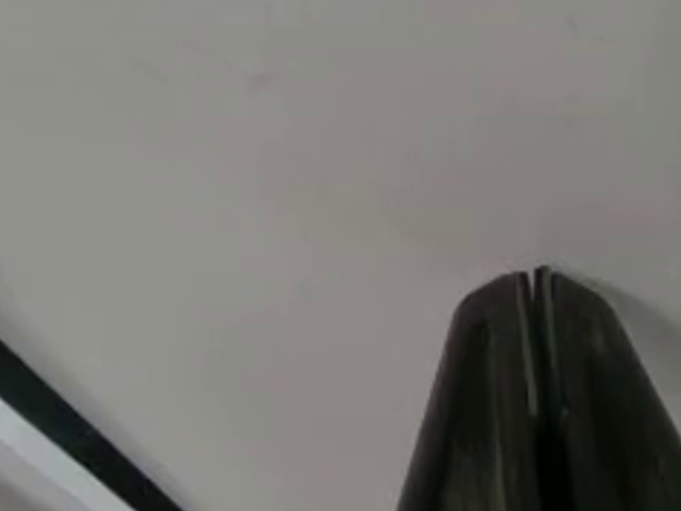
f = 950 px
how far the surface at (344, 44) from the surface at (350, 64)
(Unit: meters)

0.003

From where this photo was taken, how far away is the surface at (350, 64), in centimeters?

12.9

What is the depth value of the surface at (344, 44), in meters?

0.127

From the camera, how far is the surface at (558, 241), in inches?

5.3

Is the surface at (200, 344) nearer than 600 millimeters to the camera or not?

Yes.

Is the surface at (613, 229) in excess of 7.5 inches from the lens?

No.

